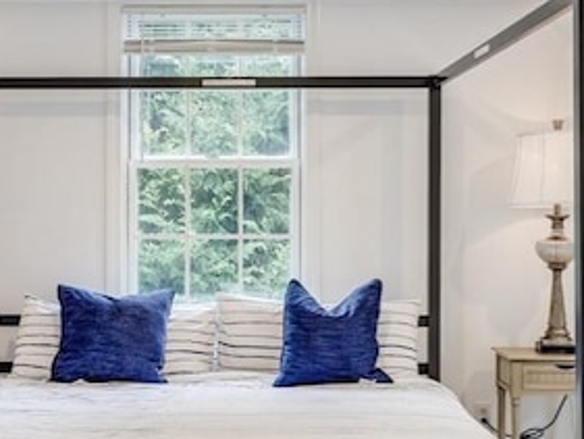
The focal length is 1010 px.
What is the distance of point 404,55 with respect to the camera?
15.2 ft

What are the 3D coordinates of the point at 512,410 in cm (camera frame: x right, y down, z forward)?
(89, 78, 418)

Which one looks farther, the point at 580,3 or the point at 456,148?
the point at 456,148

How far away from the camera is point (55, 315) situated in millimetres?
4125

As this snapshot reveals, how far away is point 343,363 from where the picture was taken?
3877 millimetres

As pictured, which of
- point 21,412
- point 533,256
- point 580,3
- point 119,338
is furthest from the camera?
point 533,256

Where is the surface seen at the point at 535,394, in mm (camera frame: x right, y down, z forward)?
(994, 719, 4220)

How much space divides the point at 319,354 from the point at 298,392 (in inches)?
9.2

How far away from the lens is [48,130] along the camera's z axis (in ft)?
14.8

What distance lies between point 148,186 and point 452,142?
4.59 ft

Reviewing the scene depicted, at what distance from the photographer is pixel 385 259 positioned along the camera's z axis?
4.58m

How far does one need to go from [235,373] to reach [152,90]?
53.2 inches

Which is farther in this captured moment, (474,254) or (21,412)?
(474,254)

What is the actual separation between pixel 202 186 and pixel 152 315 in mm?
822

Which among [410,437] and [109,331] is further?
[109,331]

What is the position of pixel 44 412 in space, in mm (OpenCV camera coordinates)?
(-811, 635, 3236)

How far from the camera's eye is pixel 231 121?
467 centimetres

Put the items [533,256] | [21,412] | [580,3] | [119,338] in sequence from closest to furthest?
[580,3]
[21,412]
[119,338]
[533,256]

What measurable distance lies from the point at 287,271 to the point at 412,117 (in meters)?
0.90

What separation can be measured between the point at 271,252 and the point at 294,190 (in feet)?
1.00

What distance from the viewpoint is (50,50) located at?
14.8ft

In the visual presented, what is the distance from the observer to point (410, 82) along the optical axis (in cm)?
448

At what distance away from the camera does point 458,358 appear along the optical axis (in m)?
4.60
